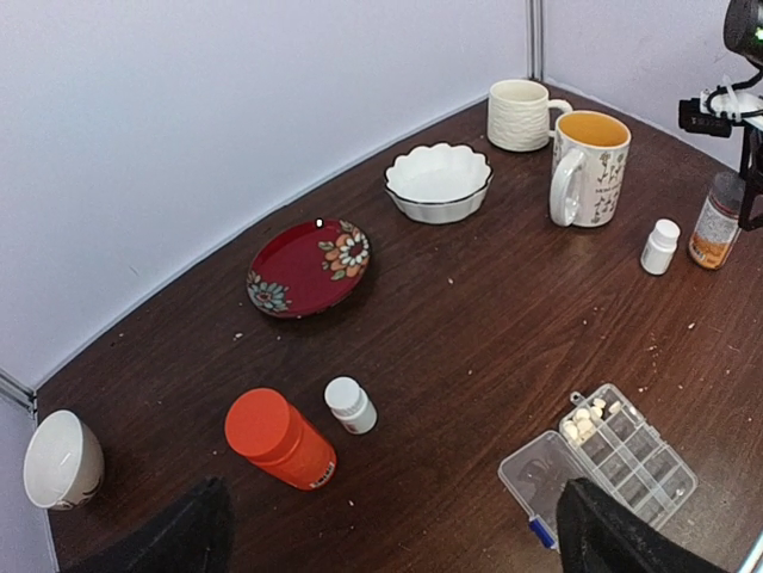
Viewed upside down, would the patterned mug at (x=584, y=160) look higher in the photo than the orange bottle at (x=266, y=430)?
no
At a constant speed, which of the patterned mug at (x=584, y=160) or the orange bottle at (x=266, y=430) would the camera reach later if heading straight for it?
the patterned mug
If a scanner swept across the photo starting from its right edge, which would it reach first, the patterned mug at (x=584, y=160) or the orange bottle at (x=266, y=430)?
the patterned mug
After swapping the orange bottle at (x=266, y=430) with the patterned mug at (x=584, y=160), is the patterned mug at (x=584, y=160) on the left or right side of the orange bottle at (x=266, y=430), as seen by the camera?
left
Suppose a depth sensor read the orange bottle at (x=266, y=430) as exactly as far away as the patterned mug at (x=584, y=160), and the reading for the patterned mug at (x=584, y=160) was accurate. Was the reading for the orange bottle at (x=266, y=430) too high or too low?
too high
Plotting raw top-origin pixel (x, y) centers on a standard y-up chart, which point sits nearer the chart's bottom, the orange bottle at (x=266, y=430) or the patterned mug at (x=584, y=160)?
the patterned mug
